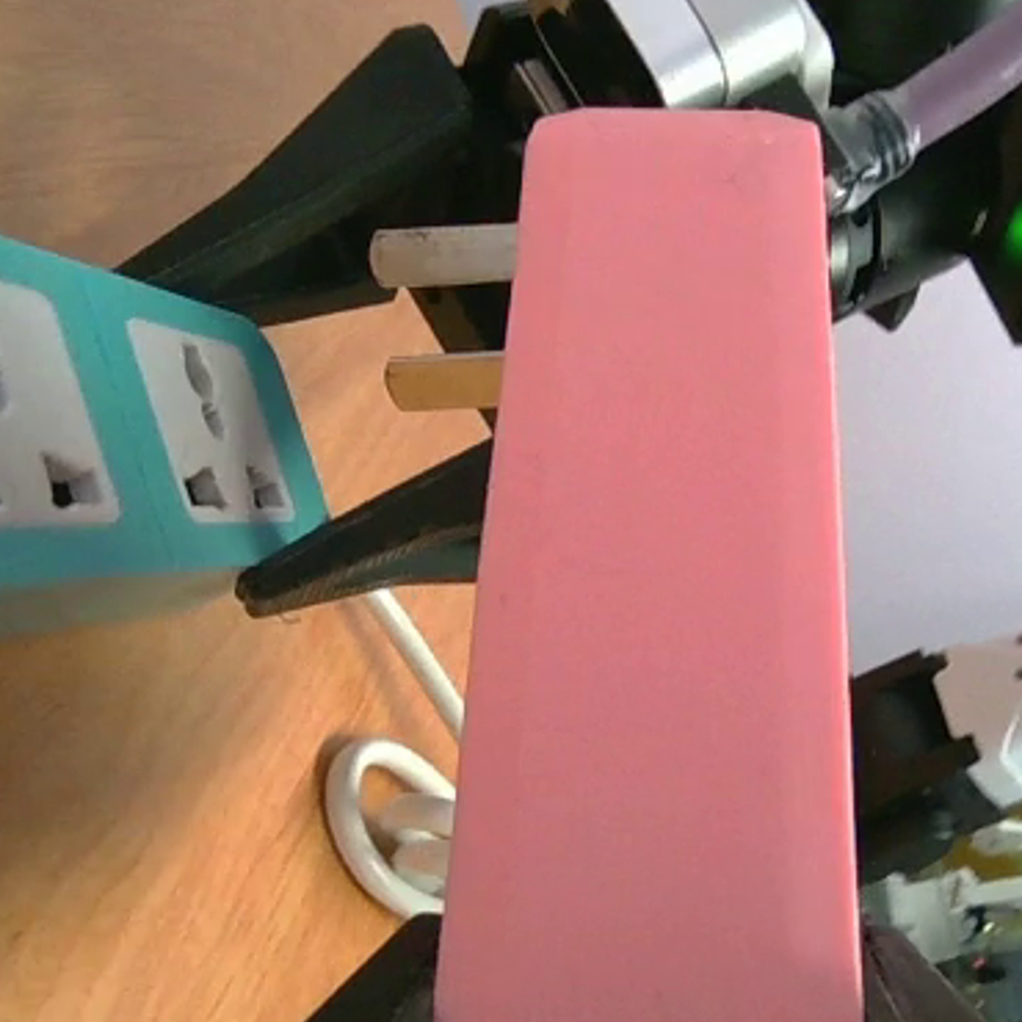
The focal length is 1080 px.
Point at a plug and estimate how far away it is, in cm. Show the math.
Position in the image: (656, 653)
Edge pixels: (468, 686), (849, 686)
Span in pixels = 849 - 468 = 381 px
Real span ≈ 3.1 cm
Distance from the camera = focal length × real span / span in pixels = 1080 × 3.1 / 381 = 8.8 cm
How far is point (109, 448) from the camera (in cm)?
15.1
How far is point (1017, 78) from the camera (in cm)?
15.8
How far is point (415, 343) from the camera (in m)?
0.39
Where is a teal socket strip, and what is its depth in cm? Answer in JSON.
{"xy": [20, 407], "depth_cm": 13.6}
